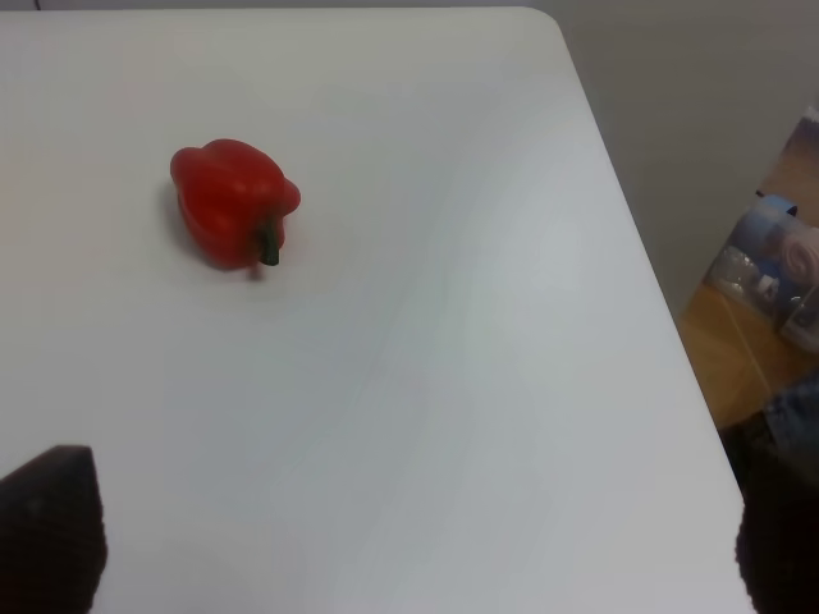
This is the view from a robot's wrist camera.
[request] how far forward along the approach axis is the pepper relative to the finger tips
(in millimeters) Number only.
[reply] 291
